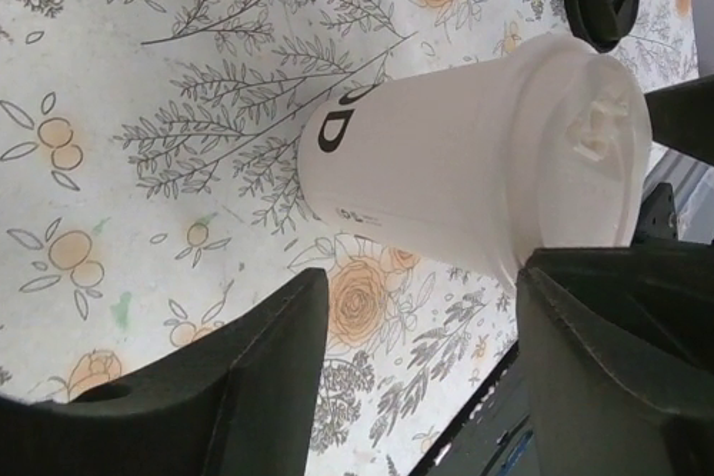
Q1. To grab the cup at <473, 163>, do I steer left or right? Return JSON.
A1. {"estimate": "right"}

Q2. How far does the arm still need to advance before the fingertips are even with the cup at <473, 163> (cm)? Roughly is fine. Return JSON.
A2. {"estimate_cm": 4}

